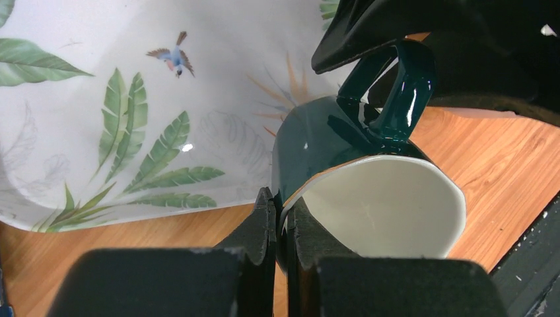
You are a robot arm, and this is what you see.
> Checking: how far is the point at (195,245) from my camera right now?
roughly 8.8 in
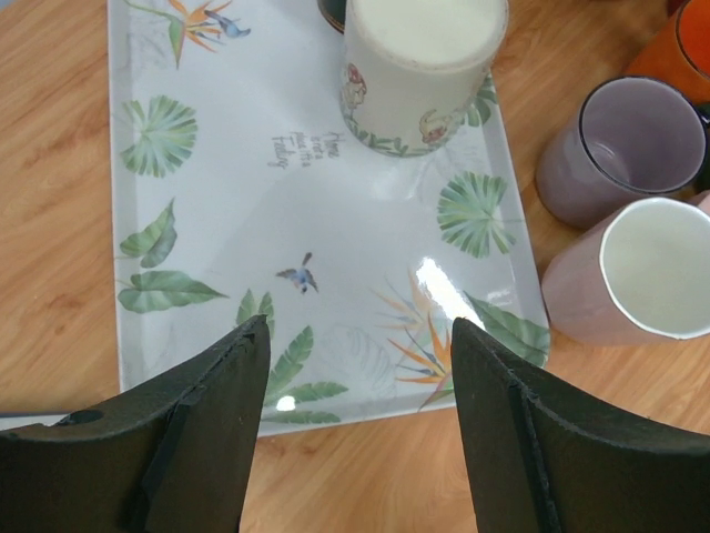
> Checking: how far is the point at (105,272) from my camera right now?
roughly 14.3 in
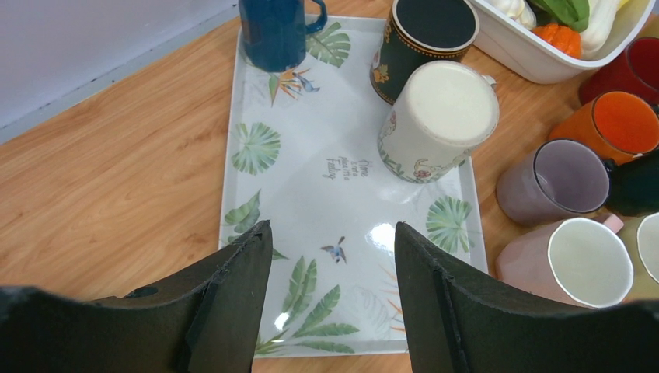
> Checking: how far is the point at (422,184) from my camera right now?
roughly 16.9 in
